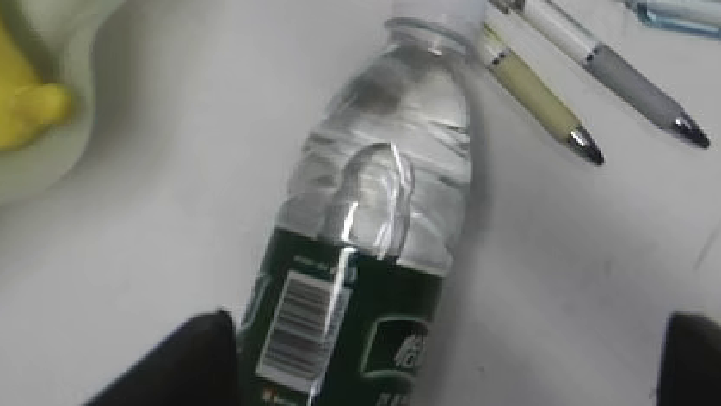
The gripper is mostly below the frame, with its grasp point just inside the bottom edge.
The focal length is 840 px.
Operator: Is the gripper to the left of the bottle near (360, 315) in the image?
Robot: no
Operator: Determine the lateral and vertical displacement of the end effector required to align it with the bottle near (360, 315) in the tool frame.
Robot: left by 0.9 in, then down by 2.4 in
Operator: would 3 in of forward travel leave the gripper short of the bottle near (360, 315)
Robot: yes
